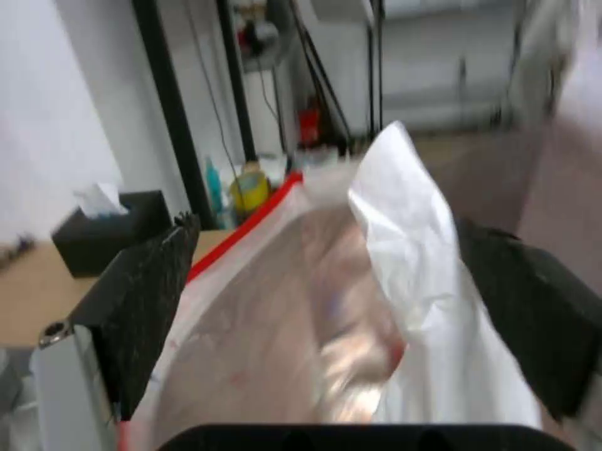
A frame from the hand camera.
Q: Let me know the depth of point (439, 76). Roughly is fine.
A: 257 cm
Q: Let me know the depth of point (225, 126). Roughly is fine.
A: 125 cm
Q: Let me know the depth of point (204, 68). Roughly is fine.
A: 109 cm
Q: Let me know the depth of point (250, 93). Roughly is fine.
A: 166 cm
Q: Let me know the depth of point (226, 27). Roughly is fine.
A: 118 cm
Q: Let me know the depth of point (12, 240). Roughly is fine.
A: 82 cm
